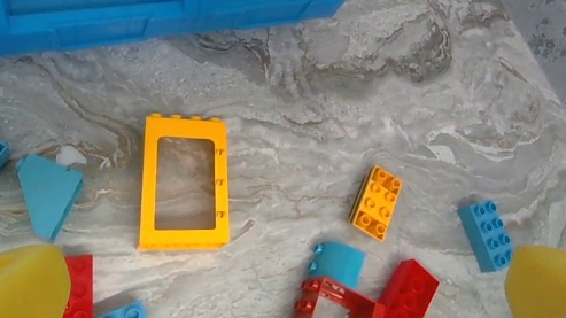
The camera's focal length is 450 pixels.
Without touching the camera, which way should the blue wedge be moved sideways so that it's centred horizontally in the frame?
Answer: right
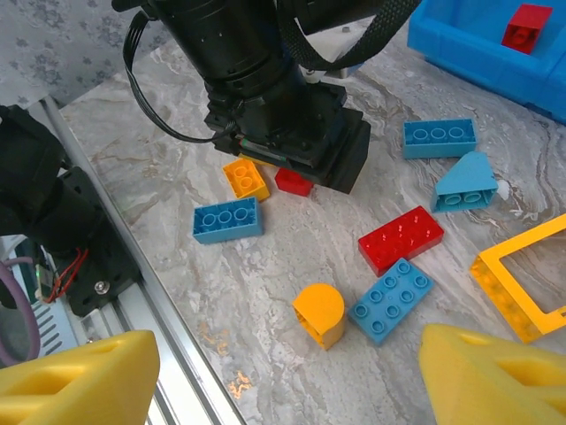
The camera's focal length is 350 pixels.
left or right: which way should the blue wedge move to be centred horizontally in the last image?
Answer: left
